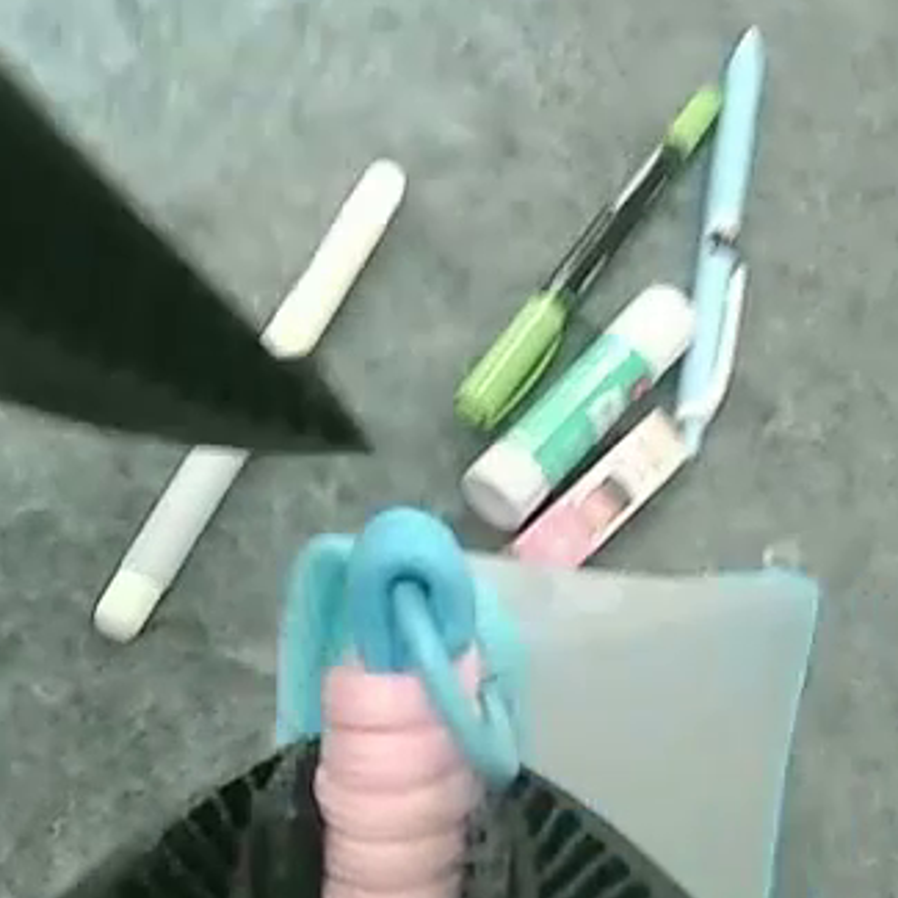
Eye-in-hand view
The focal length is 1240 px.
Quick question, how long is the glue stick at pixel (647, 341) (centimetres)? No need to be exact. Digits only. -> 8
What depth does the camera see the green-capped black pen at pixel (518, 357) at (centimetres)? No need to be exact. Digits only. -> 33
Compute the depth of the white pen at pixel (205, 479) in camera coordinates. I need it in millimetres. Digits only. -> 300
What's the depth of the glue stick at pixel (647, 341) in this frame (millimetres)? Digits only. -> 337
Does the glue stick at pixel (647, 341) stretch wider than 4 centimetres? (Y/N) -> N
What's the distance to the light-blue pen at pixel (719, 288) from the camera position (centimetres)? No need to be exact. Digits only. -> 36
